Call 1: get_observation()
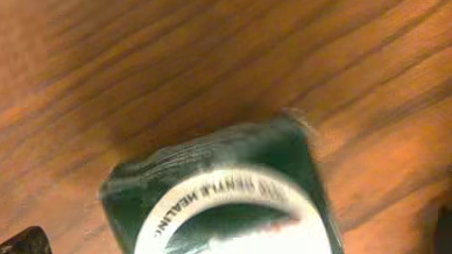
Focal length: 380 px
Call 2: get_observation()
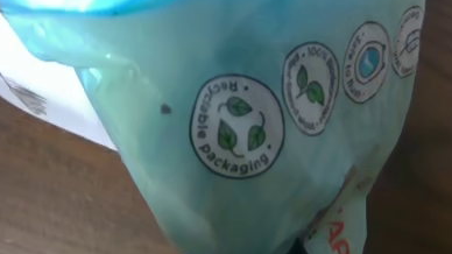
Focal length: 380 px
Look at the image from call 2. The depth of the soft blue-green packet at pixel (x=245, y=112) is 6.8 cm.
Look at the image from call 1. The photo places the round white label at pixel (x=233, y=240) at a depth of 10.6 cm.
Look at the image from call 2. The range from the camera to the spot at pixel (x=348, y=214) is 9.9 cm.
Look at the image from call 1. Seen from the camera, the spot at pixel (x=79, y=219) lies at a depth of 14.2 cm.
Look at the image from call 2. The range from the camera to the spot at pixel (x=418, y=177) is 19.2 cm.
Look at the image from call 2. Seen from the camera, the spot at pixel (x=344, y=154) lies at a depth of 8.3 cm.
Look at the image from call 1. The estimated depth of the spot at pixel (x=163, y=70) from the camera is 14.1 cm.
